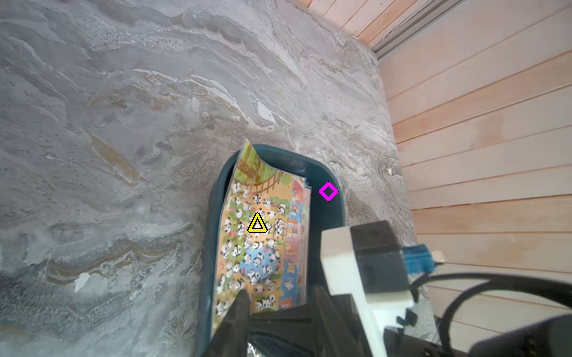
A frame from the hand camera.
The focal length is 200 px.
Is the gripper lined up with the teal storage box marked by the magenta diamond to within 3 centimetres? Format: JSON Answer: {"value": false}
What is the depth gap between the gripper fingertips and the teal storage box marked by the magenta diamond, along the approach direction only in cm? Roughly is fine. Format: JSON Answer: {"value_cm": 15}
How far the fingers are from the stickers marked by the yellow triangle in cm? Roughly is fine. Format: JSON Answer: {"value_cm": 12}
